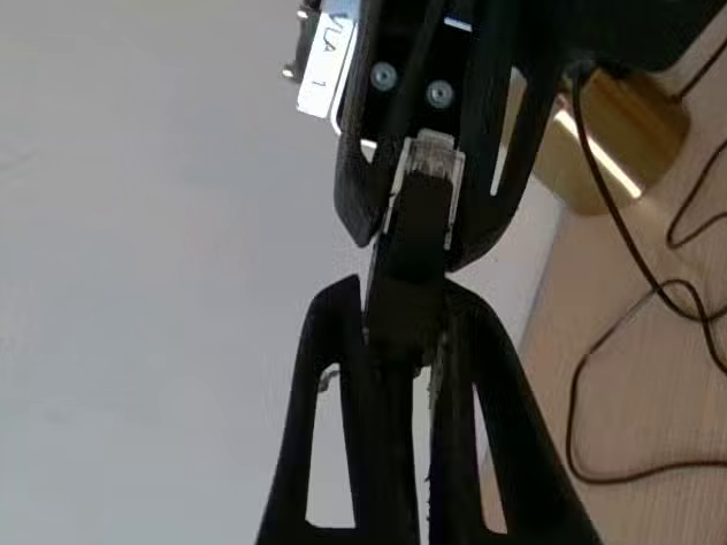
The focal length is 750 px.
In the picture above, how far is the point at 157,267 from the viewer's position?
1.494ft

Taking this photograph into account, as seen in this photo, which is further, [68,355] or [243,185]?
[243,185]

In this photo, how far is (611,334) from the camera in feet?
1.74

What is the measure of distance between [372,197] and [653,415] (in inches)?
15.15

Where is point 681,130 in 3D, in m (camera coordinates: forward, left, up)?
(0.606, -0.247, 0.109)

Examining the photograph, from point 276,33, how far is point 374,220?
0.47m

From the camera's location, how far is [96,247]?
0.44 meters

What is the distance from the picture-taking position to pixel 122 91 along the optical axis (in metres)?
0.48

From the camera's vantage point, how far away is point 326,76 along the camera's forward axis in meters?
0.24

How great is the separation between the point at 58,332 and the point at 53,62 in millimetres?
167

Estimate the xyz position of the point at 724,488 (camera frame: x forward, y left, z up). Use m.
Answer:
(0.389, -0.188, -0.113)

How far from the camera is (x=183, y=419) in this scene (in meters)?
0.44

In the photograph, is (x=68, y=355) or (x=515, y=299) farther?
(x=515, y=299)

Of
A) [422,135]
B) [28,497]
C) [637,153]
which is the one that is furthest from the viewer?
[637,153]

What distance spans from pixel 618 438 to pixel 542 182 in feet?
0.83

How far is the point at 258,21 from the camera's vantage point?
1.823ft

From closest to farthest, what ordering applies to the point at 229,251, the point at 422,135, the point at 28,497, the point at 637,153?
the point at 422,135, the point at 28,497, the point at 229,251, the point at 637,153

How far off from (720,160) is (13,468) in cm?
50.9

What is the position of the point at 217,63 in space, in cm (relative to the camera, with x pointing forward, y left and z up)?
(52.5, 10.0, 14.2)

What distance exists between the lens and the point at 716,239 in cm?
51.2

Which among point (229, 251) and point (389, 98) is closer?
point (389, 98)

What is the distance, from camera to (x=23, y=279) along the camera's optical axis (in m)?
0.41

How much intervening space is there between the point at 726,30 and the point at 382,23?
2.043ft
